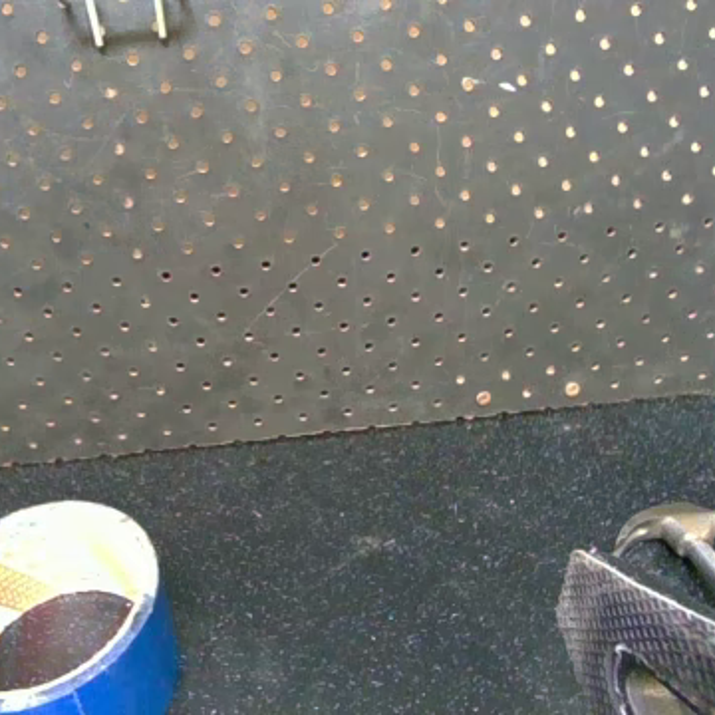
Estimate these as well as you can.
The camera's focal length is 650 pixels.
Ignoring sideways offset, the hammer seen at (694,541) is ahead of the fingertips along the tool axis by 133 mm.
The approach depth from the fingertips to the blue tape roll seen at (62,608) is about 126 mm.
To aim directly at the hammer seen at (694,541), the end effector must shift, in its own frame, down.
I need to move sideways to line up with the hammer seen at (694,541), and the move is 177 mm to the right.
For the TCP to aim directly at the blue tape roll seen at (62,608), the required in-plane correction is 92 mm to the left and 157 mm down.
